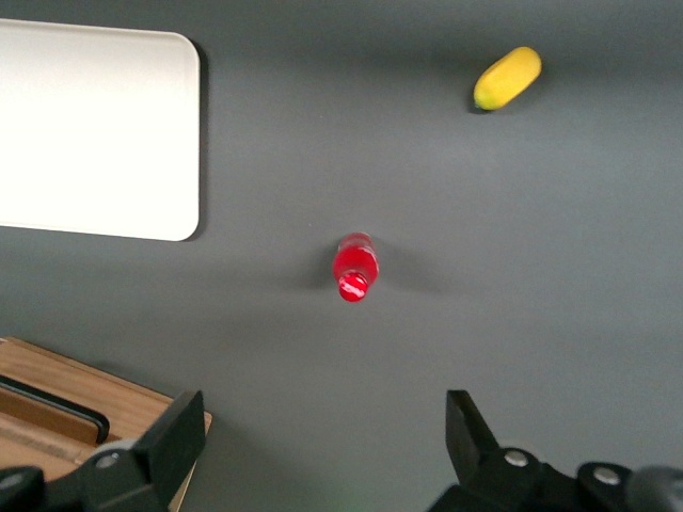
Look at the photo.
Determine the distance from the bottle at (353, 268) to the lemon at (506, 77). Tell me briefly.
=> Close to 29 cm.
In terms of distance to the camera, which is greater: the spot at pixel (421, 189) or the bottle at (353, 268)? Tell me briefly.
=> Looks like the spot at pixel (421, 189).
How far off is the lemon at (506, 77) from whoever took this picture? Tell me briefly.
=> 47 cm, roughly.
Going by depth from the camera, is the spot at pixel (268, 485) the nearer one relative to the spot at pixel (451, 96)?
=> Nope.
